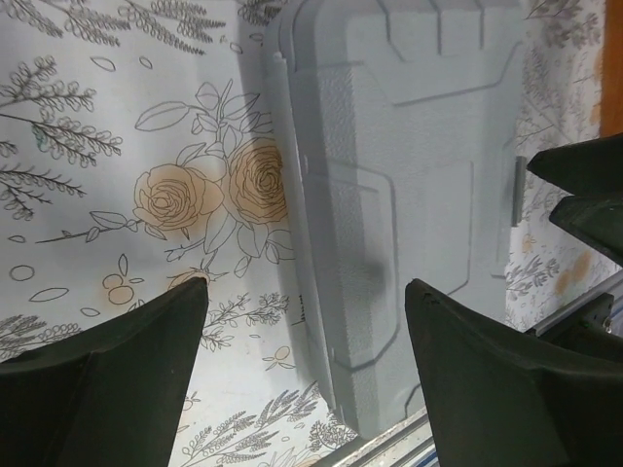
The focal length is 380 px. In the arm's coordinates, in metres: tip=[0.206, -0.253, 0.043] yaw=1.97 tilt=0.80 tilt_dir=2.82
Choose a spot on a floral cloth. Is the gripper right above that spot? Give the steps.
Floral cloth: at (141, 161)
Where the gripper would land: (262, 259)
Gap right in the picture ≈ -0.047 m
Gap up in the picture ≈ 0.048 m
Picture right, in the arm's axes = (cos(yaw), sin(yaw)) = (cos(1.97), sin(1.97)) = (-0.389, 0.921)
Picture up, in the arm's axes = (-sin(yaw), cos(yaw)) = (-0.921, -0.389)
Move = gap right × picture right + gap up × picture up = -0.047 × (-0.389, 0.921) + 0.048 × (-0.921, -0.389) = (-0.026, -0.062) m
New position = tip + move = (0.206, -0.253) + (-0.026, -0.062) = (0.180, -0.315) m
Length of the move = √((-0.026)² + (-0.062)²) = 0.067 m
Lined up (within 0.02 m)? 0.067 ≥ 0.02, so no
